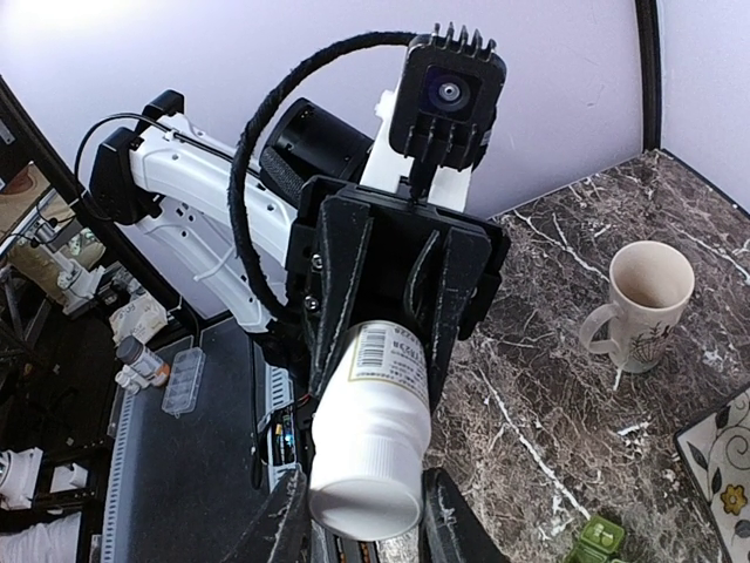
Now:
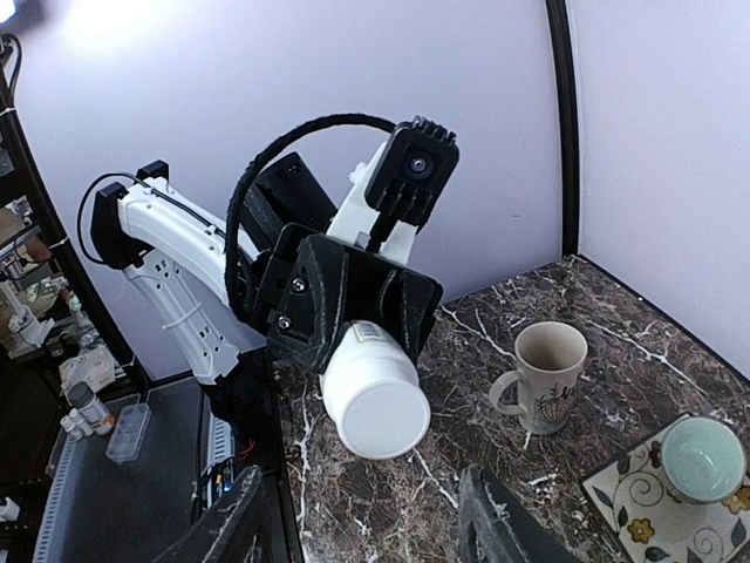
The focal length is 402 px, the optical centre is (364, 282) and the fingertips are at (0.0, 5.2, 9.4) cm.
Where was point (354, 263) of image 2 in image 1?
[381, 230]
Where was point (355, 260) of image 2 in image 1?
[383, 226]
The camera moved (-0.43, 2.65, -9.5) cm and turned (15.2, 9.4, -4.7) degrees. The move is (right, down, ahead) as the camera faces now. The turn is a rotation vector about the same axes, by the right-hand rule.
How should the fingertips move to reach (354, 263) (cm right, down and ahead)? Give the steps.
Same point in image 1: (381, 230)
Lens distortion: small
With the camera's turn undone = (381, 230) rotated by (-15.2, -9.4, 4.7) degrees = (314, 336)
Disparity in y = 336 - 263 = 73 px
Pixels from centre = 336 - 282 = 54 px
Depth = (focal length × move down - pixels from centre × move ahead) / disparity = (402 × 2.65 - 54 × (-9.5)) / 73 = (1065.3 - (-513)) / 73 = 1578.3 / 73 = 21.6 cm
Right of the camera = (x - centre x) × depth / focal length = (354 - 364) × 21.6 / 402 = -0.5 cm
Down from the camera = (y - centre y) × depth / focal length = (263 - 282) × 21.6 / 402 = -1.0 cm
Offset = (right, down, depth) - fingertips = (-0.5, -1.0, 21.6) - (0.0, 5.2, 9.4) = (-0.5, -6.2, 12.2) cm
Would the fingertips close on that exact spot? no
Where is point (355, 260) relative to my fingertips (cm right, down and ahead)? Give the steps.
Same point in image 1: (383, 226)
Lens distortion: small
With the camera's turn undone = (383, 226) rotated by (-15.2, -9.4, 4.7) degrees = (317, 332)
Disparity in y = 332 - 260 = 72 px
Pixels from centre = 332 - 282 = 50 px
Depth = (focal length × move down - pixels from centre × move ahead) / disparity = (402 × 2.65 - 50 × (-9.5)) / 72 = (1065.3 - (-475)) / 72 = 1540.3 / 72 = 21.4 cm
Right of the camera = (x - centre x) × depth / focal length = (355 - 364) × 21.4 / 402 = -0.5 cm
Down from the camera = (y - centre y) × depth / focal length = (260 - 282) × 21.4 / 402 = -1.2 cm
Offset = (right, down, depth) - fingertips = (-0.5, -1.2, 21.4) - (0.0, 5.2, 9.4) = (-0.5, -6.4, 12.0) cm
Would the fingertips close on that exact spot? no
